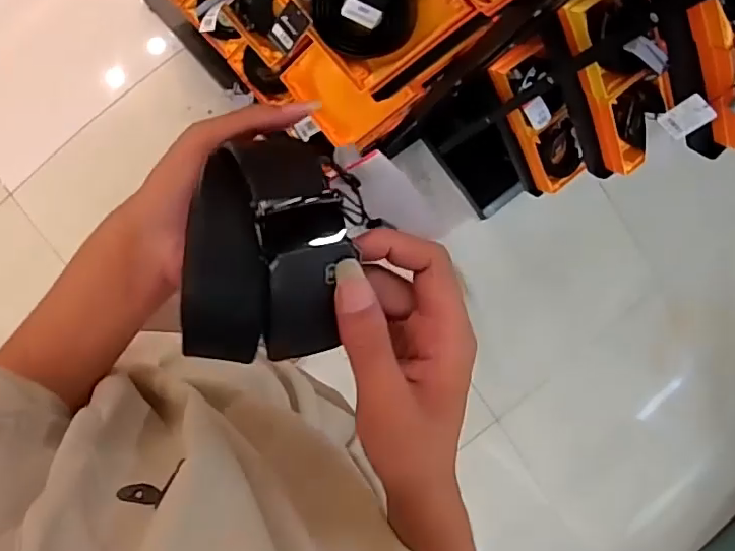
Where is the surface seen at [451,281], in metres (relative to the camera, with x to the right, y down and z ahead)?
(0.038, 0.002, 0.281)

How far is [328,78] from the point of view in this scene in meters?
0.904

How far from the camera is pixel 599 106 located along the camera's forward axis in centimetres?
89.3

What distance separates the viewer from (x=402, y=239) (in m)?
0.278

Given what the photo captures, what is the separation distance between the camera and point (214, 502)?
268 millimetres

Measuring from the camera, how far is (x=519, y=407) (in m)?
1.539

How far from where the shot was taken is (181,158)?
32.1 centimetres

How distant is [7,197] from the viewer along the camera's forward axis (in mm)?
1334

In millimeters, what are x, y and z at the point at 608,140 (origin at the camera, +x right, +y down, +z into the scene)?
(381, -223, 927)

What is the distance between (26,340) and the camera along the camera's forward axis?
1.061 feet

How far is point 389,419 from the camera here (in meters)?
0.278
